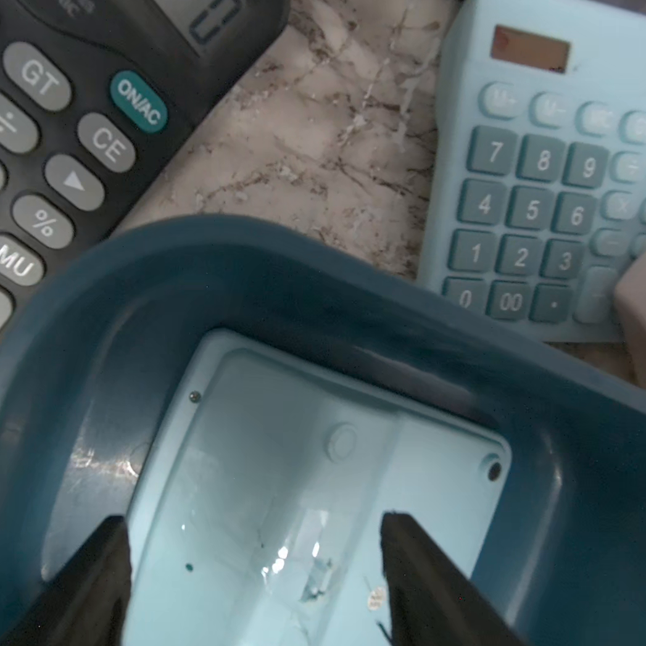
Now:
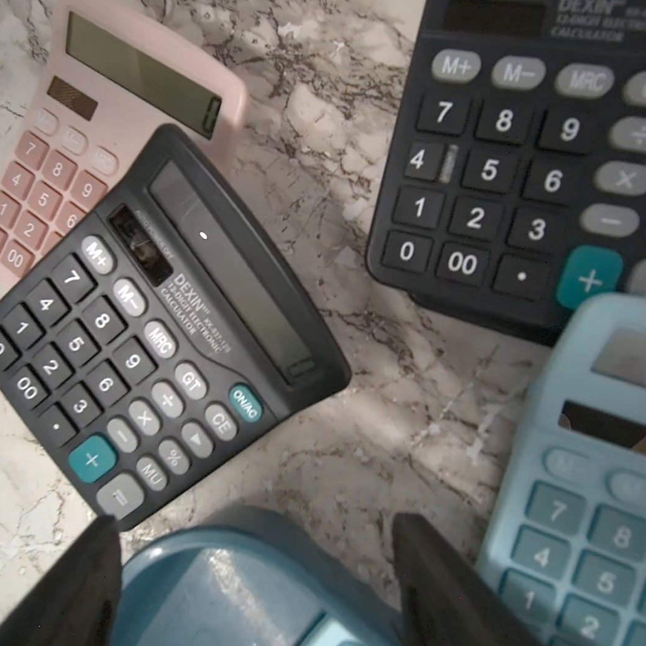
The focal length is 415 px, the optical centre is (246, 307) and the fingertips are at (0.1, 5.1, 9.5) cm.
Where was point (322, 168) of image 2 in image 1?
out of view
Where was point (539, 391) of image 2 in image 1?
[469, 22]
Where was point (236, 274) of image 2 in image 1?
out of view
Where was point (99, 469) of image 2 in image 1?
out of view
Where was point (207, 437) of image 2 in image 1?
[90, 174]
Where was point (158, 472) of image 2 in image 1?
[24, 255]
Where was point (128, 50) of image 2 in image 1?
out of view
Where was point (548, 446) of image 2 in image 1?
[484, 83]
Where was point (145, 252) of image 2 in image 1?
out of view
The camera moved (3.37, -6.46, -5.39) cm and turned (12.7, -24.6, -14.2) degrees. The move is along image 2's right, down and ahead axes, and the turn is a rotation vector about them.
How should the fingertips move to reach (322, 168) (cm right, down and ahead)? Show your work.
Match in image 1: out of view, so can't triangulate
Depth by eye ≈ 21.2 cm
Right of the camera ≈ 3.9 cm
Down from the camera ≈ -6.6 cm
From the fingertips = (right, down, depth) − fingertips = (3.9, -6.6, 21.2) − (0.1, 5.1, 9.5) = (3.8, -11.7, 11.7) cm
Would closing now pinch that exact spot? no
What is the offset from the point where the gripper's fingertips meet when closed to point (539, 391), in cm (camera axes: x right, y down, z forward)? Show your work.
Match in image 1: (469, 22)
Lens distortion: small
With the camera's turn undone = (469, 22) rotated by (-12.7, 24.6, 14.2) degrees = (818, 152)
Disparity in x = 818 − 539 = 279 px
Pixels from centre = 818 − 246 = 572 px
Depth = (focal length × move right − pixels from centre × move ahead) / disparity = (415 × 3.37 − 572 × (-5.39)) / 279 = (1398.55 − (-3083.08)) / 279 = 4481.63 / 279 = 16.1 cm
Right of the camera ≈ 11.4 cm
Down from the camera ≈ 3.0 cm
From the fingertips = (right, down, depth) − fingertips = (11.4, 3.0, 16.1) − (0.1, 5.1, 9.5) = (11.3, -2.1, 6.6) cm
Would closing now pinch that exact spot? no
